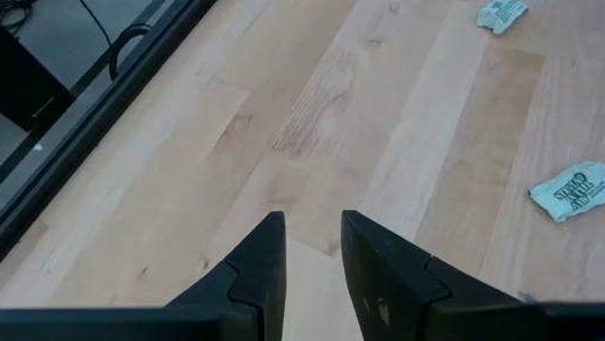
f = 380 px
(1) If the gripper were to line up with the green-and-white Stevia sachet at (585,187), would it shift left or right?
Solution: right
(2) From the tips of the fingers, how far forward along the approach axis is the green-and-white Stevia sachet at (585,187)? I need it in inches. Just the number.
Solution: 6
